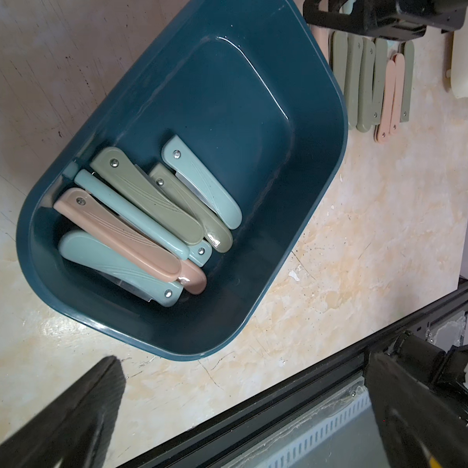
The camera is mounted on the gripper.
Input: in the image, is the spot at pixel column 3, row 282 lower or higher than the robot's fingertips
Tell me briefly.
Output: In the image, the spot at pixel column 3, row 282 appears higher than the robot's fingertips.
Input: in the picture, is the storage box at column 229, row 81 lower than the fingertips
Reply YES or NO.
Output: NO.
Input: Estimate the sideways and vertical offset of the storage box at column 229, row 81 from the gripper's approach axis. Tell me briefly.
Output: The gripper should go 1.0 cm left and 9.1 cm up.
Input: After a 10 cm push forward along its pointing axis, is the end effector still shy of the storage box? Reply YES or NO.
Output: YES
